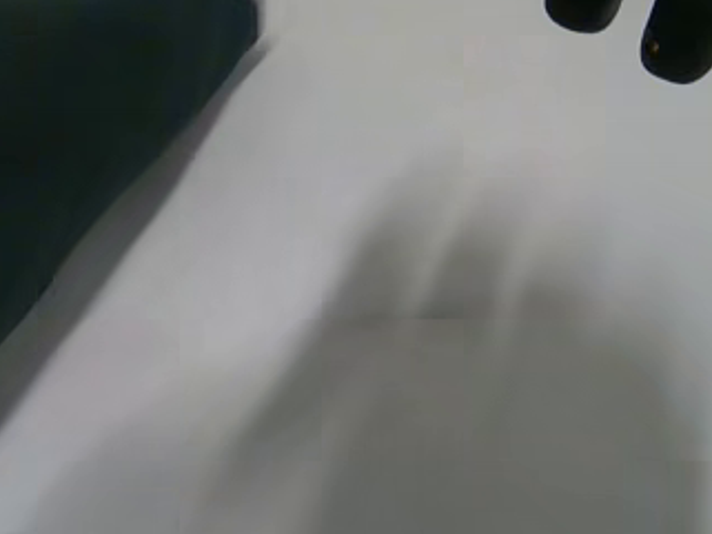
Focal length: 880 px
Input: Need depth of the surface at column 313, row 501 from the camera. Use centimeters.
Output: 16.8 cm
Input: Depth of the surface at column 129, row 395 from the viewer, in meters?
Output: 0.186 m
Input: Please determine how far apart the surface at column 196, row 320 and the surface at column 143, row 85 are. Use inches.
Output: 3.2 in
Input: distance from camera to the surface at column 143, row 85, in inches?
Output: 9.9 in
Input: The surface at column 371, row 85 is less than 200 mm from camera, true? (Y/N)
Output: N
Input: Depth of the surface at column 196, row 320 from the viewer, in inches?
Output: 8.2 in
